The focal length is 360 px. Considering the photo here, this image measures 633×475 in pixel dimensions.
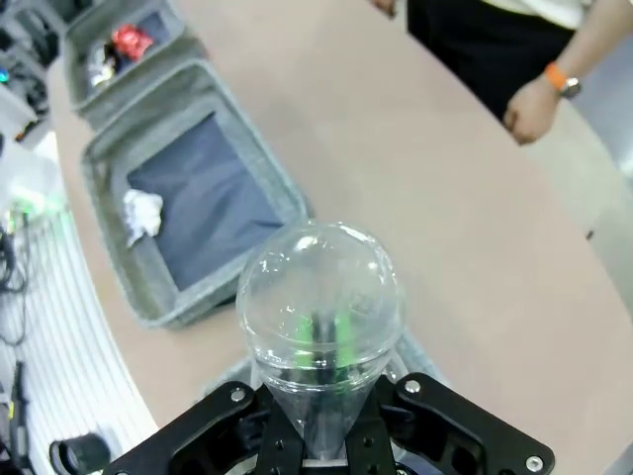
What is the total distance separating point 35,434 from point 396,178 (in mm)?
882

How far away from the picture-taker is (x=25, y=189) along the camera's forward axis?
1.972 ft

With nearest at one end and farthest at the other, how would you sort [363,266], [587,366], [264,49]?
[363,266], [587,366], [264,49]

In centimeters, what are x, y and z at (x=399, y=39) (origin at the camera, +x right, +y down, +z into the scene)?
(13.0, -31.9, 48.7)

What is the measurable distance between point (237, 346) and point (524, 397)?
343 millimetres

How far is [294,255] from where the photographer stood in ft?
0.320

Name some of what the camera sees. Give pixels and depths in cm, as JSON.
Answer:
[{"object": "cup", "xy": [318, 318], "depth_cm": 8.9}, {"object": "paper wad", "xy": [140, 214], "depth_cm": 42.5}, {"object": "red can", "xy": [131, 41], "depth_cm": 51.1}]

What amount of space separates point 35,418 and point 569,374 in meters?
0.967

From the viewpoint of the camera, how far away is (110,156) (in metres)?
0.457

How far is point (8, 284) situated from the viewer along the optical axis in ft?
2.075

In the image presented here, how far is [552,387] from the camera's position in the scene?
342 mm

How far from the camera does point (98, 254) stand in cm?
46.1

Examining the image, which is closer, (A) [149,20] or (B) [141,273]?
(B) [141,273]

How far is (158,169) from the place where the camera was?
47.2 centimetres

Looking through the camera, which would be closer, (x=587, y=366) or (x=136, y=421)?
(x=587, y=366)

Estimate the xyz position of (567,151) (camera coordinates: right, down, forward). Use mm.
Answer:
(1130, -421, 1305)

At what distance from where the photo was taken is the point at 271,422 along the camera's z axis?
0.286 feet

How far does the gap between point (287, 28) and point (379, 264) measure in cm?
55.9
